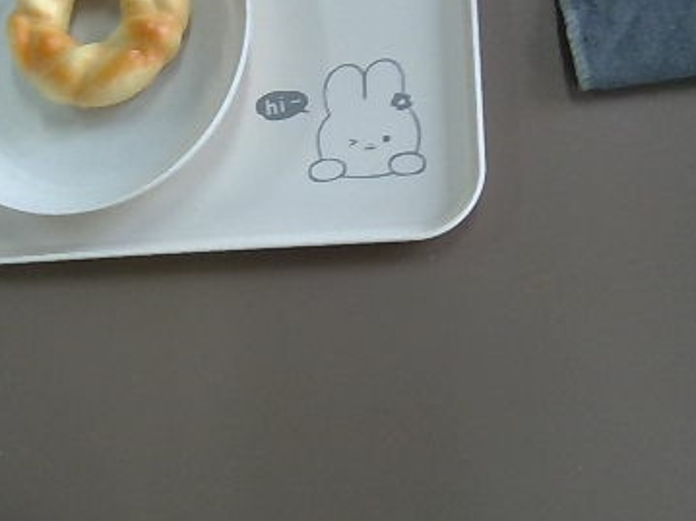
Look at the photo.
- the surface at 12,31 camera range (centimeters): 47.8
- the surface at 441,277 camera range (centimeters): 43.6
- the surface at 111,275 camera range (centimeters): 47.3
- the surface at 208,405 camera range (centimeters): 44.8
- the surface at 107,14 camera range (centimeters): 49.3
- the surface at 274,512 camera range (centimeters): 43.1
